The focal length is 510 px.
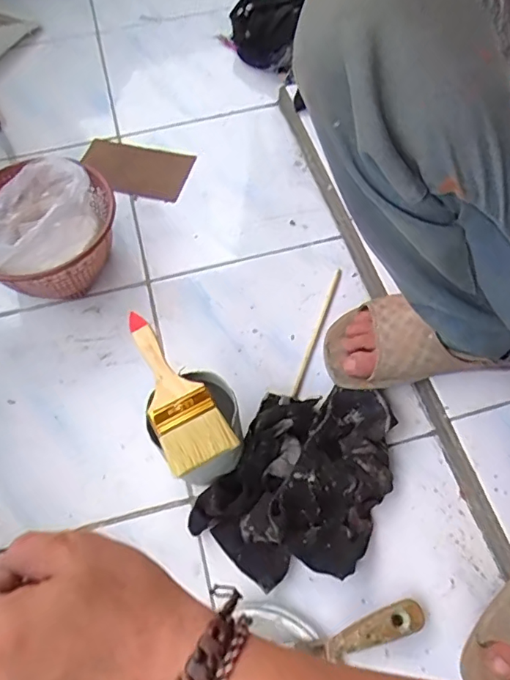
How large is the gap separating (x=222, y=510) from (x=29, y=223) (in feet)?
1.426

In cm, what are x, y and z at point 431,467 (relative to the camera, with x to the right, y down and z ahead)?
(19.8, 14.3, 57.6)

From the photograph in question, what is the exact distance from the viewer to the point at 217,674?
0.199m

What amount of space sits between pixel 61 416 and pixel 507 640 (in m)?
0.507

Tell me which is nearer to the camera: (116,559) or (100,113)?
(116,559)

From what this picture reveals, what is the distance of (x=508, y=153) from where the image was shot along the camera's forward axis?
0.304 m

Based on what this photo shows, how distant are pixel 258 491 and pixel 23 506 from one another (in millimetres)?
258

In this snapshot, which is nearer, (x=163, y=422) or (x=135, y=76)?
(x=163, y=422)

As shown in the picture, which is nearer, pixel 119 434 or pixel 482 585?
pixel 482 585

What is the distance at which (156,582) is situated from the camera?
225 millimetres

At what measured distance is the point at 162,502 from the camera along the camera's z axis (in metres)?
0.567

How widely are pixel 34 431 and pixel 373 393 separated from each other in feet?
1.306

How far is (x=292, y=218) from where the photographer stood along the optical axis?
0.749m

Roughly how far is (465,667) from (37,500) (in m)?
0.453

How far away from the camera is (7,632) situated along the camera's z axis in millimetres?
200

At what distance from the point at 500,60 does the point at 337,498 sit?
422 millimetres

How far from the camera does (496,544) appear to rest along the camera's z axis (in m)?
0.529

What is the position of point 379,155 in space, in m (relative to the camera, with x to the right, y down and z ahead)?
(0.074, -0.109, 0.304)

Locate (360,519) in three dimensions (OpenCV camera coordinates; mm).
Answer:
(110, 187, 535)

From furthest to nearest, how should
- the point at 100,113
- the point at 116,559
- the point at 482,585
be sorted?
the point at 100,113 > the point at 482,585 > the point at 116,559

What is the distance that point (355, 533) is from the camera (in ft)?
1.735

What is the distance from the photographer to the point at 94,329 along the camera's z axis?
66.7 cm

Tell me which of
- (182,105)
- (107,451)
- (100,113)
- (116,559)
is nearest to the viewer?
(116,559)
